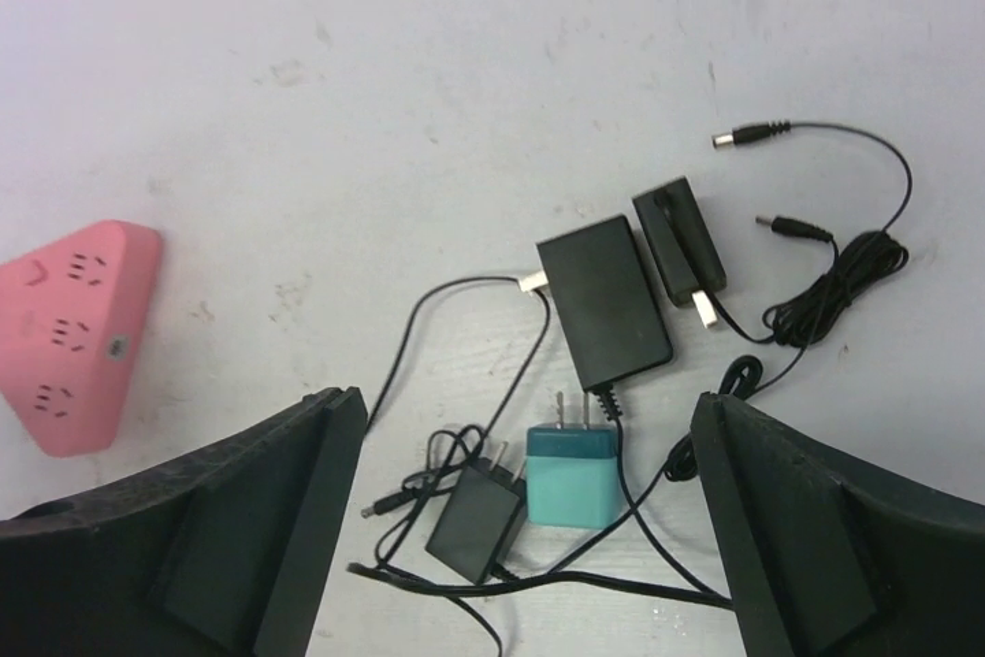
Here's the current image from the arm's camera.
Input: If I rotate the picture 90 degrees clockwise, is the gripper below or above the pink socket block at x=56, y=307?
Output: below
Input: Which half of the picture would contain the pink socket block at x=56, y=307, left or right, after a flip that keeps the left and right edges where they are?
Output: left
